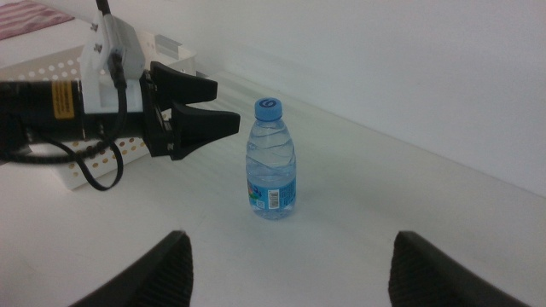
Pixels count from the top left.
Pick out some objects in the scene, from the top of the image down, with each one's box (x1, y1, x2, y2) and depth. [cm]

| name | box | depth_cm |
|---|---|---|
| red striped cloth | [0, 1, 74, 40] | 117.6 |
| clear plastic water bottle | [246, 98, 296, 219] | 44.4 |

